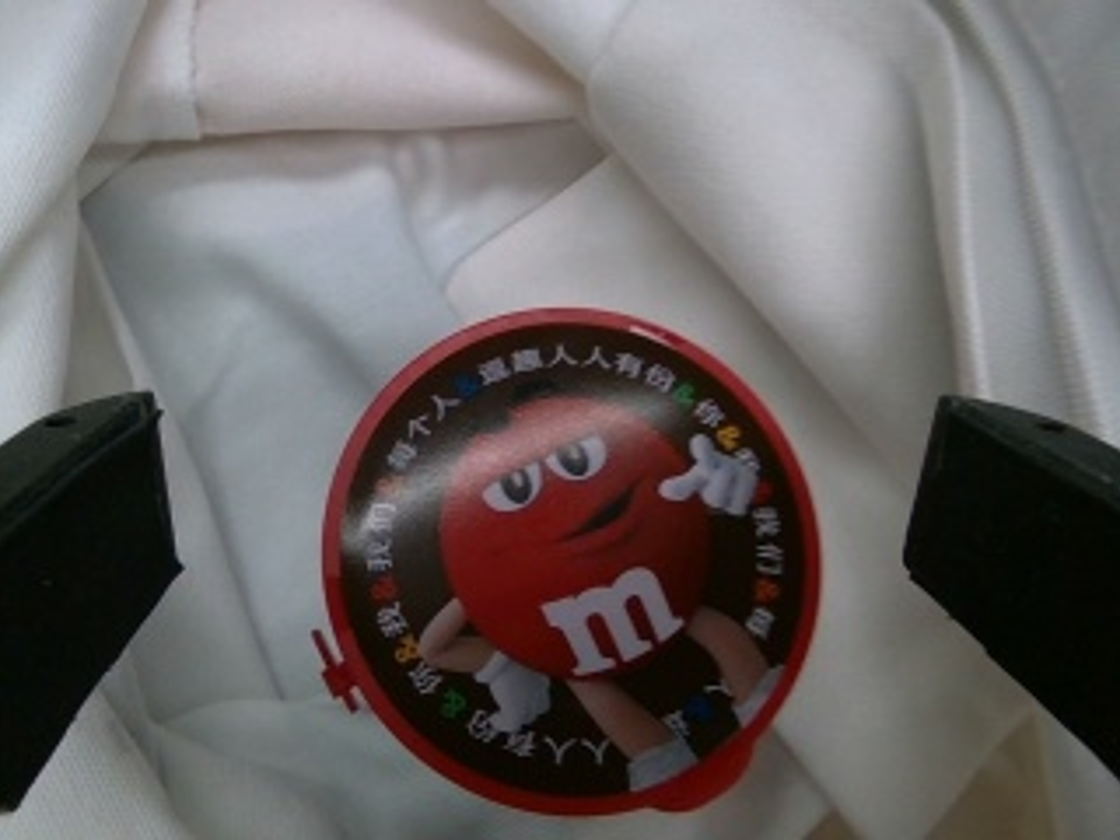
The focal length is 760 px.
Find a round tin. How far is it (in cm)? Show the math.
Pixel: (575, 540)
Edge pixels: (346, 449), (797, 675)
Apparent span = sqrt((797 - 346)**2 + (675 - 449)**2) = 504 px
Actual span ~ 6.3 cm
Depth = focal length * actual span / apparent span = 760 * 6.3 / 504 = 9.5 cm
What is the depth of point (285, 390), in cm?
18.3
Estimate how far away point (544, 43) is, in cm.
15.9
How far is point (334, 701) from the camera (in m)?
0.156
